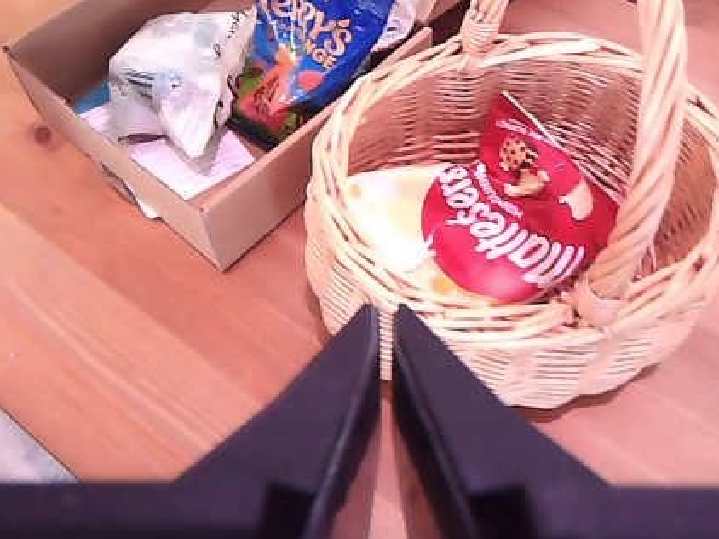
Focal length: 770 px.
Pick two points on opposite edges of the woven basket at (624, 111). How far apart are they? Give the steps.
Real span ~ 19.1 cm
Edges: (422, 53), (696, 317)
Span in pixels = sqrt((696 - 422)**2 + (317 - 53)**2) = 380 px
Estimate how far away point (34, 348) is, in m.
0.45
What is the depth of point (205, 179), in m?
0.52
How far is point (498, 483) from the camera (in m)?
0.08
